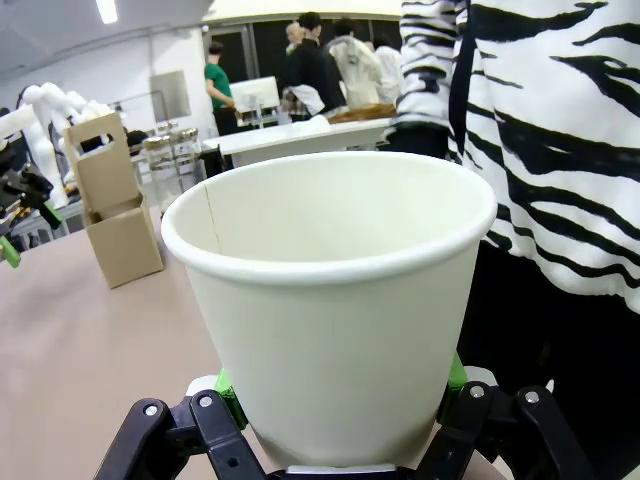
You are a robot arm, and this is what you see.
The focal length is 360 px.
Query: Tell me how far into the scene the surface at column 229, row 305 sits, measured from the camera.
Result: Around 0.071 m.
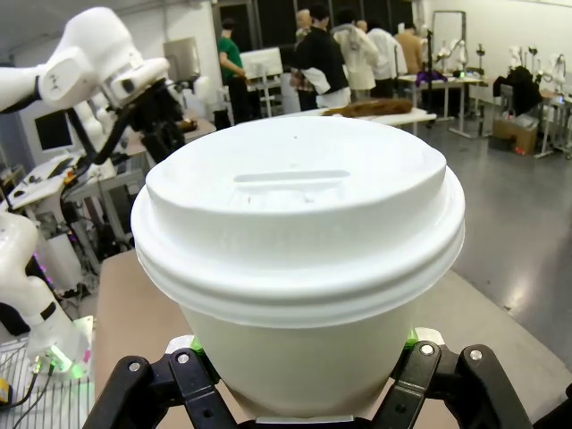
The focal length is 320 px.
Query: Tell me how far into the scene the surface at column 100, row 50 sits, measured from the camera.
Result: Around 0.389 m.
